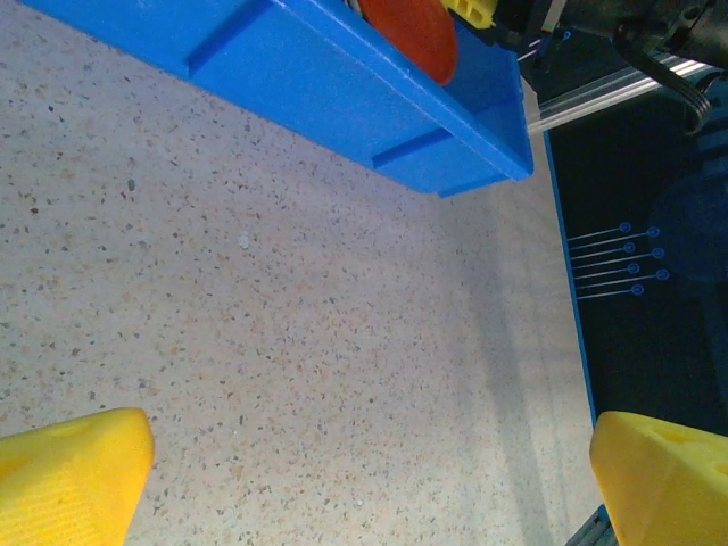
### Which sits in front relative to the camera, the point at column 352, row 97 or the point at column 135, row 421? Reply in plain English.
Should be the point at column 135, row 421.

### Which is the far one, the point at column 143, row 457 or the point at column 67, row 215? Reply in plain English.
The point at column 67, row 215 is more distant.

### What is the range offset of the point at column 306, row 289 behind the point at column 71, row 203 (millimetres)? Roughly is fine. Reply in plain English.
94 millimeters.

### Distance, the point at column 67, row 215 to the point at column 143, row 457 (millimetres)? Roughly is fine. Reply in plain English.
That's roughly 131 millimeters.

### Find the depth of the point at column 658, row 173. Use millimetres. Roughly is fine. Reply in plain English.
Looks like 739 millimeters.

